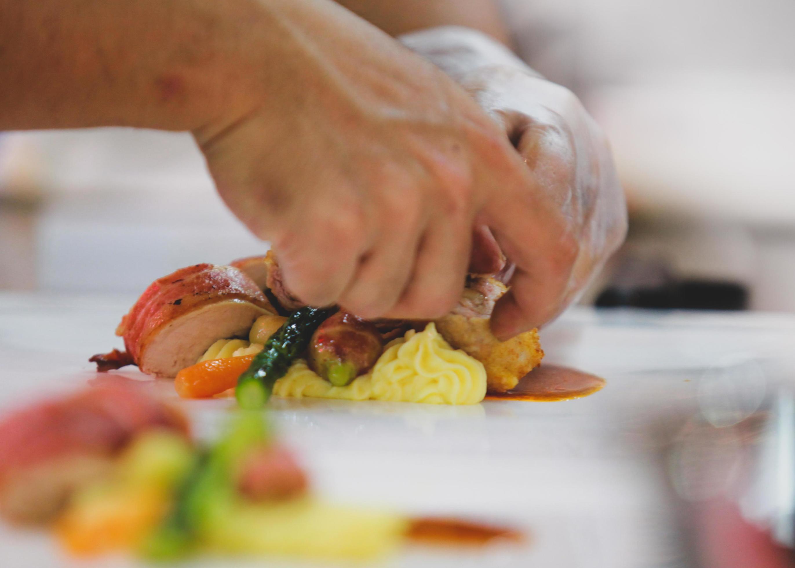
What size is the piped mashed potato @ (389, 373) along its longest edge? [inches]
3.7

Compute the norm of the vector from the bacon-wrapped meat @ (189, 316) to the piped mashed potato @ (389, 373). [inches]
3.0

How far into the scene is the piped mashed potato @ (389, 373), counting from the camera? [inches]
13.4

